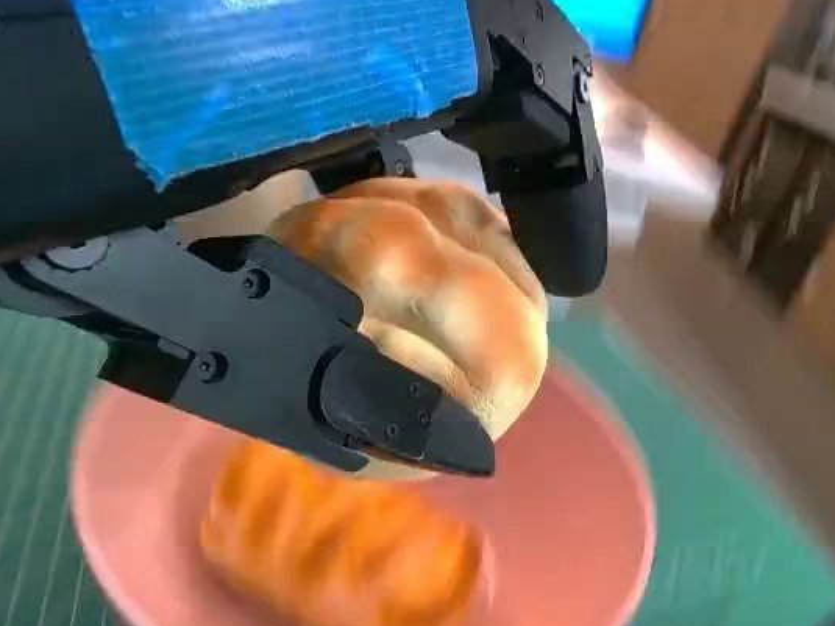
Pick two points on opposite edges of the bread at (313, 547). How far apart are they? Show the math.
True span ~ 9.2 cm
Opposite edges: (207, 515), (471, 596)
Apparent span = sqrt((471 - 207)**2 + (596 - 515)**2) = 276 px
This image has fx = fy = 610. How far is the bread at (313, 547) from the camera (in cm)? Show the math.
Depth = focal length * true span / apparent span = 610 * 9.2 / 276 = 20.3 cm
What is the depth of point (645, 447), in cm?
38.7
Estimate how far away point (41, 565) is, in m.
0.226
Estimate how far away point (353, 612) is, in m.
0.189
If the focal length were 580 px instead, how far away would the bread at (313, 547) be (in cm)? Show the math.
Depth = focal length * true span / apparent span = 580 * 9.2 / 276 = 19.3 cm
